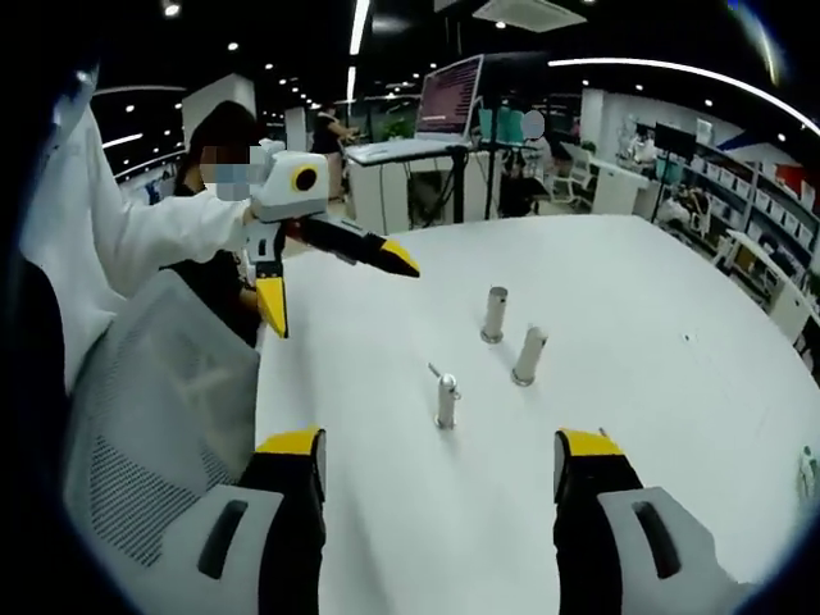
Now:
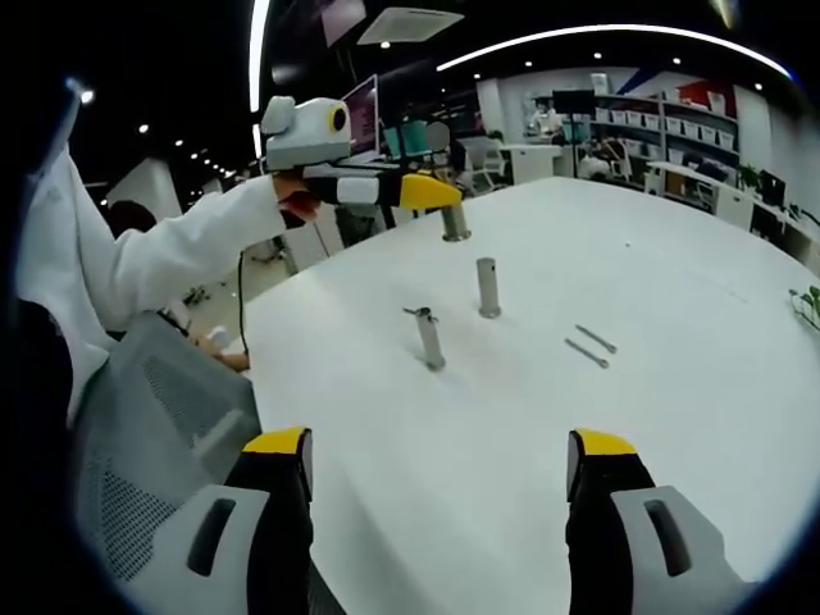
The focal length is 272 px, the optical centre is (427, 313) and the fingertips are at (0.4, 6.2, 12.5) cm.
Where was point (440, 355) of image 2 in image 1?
[451, 421]
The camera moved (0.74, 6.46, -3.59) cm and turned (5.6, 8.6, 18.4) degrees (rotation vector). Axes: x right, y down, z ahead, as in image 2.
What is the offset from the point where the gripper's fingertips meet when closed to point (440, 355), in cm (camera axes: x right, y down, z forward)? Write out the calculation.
Match in image 1: (451, 421)
Lens distortion: small
With the camera's turn undone = (451, 421) rotated by (-5.6, -8.6, -18.4) degrees = (449, 444)
Disparity in y = 444 - 355 = 89 px
Pixels from centre = 444 - 313 = 131 px
Depth = (focal length × move down - pixels from centre × move ahead) / disparity = (272 × 6.46 - 131 × (-3.59)) / 89 = (1757.12 - (-470.29)) / 89 = 2227.41 / 89 = 25.0 cm
Right of the camera = (x - centre x) × depth / focal length = (440 - 427) × 25.0 / 272 = 1.2 cm
Down from the camera = (y - centre y) × depth / focal length = (355 - 313) × 25.0 / 272 = 3.9 cm
Offset = (right, down, depth) - fingertips = (1.2, 3.9, 25.0) - (0.4, 6.2, 12.5) = (0.8, -2.3, 12.5) cm
Between the fingers? no
